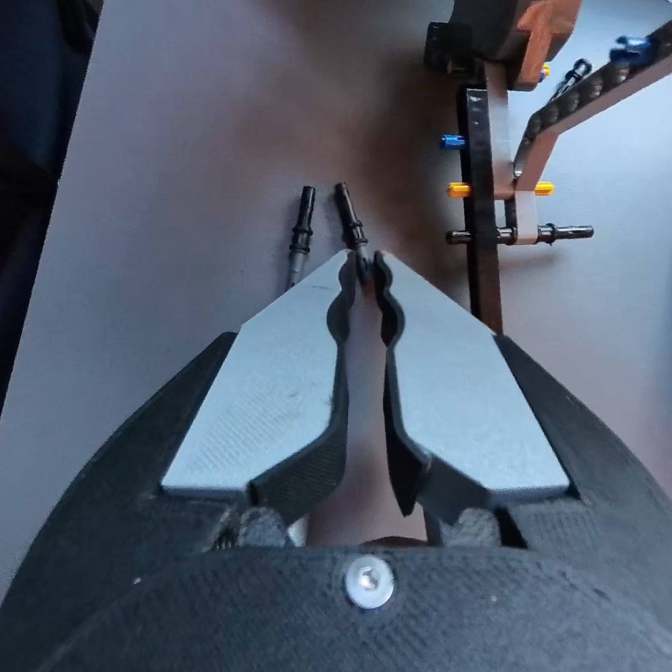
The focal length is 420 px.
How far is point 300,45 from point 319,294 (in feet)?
0.385

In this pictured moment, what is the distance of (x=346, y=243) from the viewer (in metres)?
0.153

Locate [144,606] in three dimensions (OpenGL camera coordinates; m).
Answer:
(-0.021, -0.030, -0.053)

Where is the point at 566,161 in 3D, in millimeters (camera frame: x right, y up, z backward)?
(94, 72, -156)

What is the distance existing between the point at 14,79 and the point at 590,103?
0.703 feet

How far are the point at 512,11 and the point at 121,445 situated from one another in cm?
15.1

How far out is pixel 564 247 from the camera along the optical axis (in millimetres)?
153

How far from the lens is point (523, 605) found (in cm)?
5.0

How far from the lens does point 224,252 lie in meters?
0.152

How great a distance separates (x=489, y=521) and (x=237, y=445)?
4.1cm

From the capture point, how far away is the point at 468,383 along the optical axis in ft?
0.271

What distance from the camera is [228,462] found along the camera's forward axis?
0.234ft

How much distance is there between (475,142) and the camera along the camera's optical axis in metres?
0.130

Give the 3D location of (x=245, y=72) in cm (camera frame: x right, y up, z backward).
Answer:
(-3.5, 10.5, -15.7)

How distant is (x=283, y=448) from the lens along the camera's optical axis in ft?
0.238

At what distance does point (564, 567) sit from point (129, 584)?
0.055m

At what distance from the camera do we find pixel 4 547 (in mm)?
144
